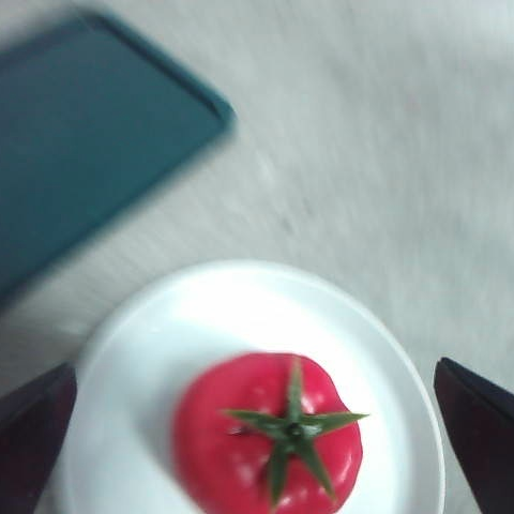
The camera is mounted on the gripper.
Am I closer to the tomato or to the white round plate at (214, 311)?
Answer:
the tomato
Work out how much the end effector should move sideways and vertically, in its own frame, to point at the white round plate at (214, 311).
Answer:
2.6 cm to the left, then 5.8 cm down
